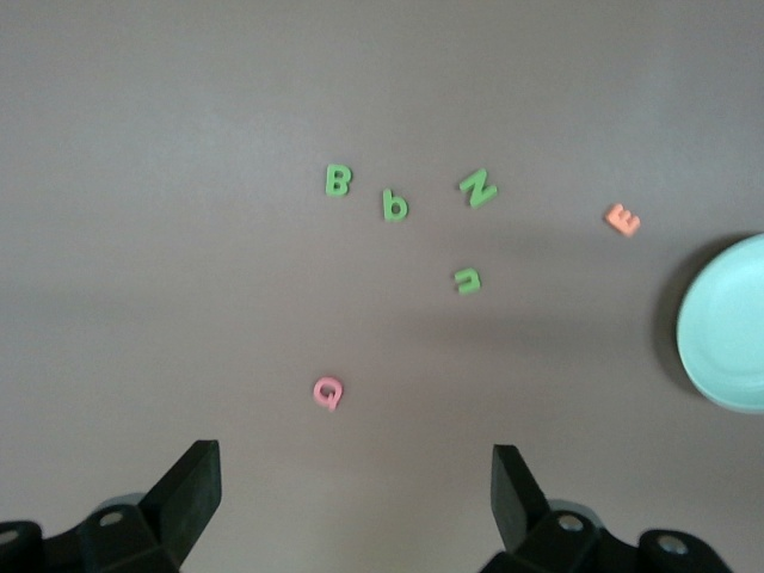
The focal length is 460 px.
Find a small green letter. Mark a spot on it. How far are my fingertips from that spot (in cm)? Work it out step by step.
Where the fingertips would meet: pixel (356, 466), depth ≈ 16.4 cm
Small green letter: pixel (338, 173), depth ≈ 49.2 cm
Forward = object depth - fingertip depth = 49.2 - 16.4 = 32.8 cm
Right of the fingertips ≈ -4.0 cm
Down from the fingertips ≈ -18.8 cm
Straight-line distance = √(forward² + right² + down²) = √(32.8² + (-4.0)² + (-18.8)²) = 38.0 cm
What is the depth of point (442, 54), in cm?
46.6
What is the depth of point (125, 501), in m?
0.111
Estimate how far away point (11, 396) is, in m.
0.549
